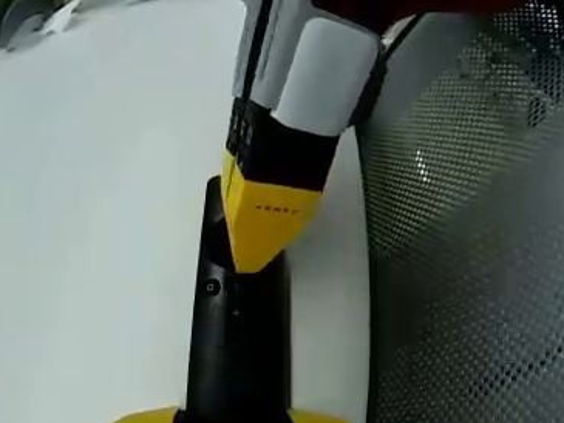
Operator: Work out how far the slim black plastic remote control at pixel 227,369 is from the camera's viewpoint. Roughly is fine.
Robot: 11 cm.
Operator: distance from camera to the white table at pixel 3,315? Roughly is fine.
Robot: I'd say 12 cm.
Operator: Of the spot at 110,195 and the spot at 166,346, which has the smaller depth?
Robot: The spot at 166,346.
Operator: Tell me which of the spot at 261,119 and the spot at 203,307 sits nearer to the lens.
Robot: Looks like the spot at 261,119.
